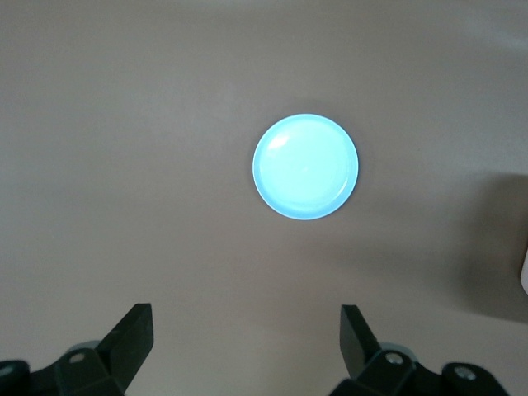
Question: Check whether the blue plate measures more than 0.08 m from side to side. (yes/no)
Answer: Yes

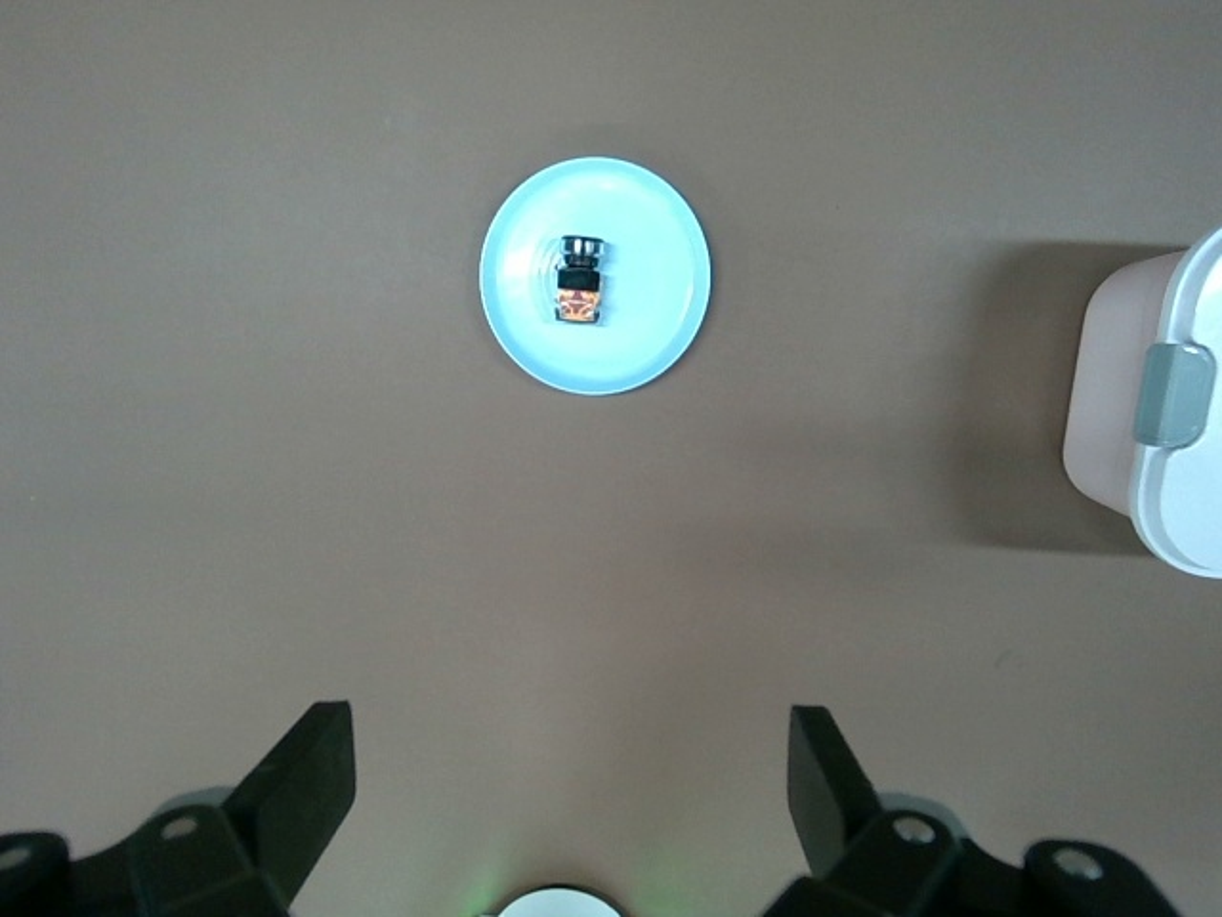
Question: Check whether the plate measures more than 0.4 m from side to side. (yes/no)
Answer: No

